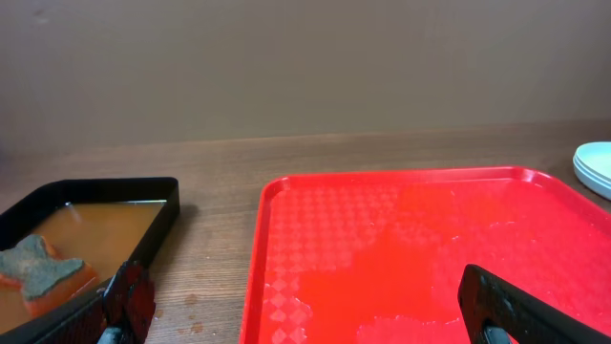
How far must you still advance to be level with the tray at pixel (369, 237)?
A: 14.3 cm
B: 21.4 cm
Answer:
B
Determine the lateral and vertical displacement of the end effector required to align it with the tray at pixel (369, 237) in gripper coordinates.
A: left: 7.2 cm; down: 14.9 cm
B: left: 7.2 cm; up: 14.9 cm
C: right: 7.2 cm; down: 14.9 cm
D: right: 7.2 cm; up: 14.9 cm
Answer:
C
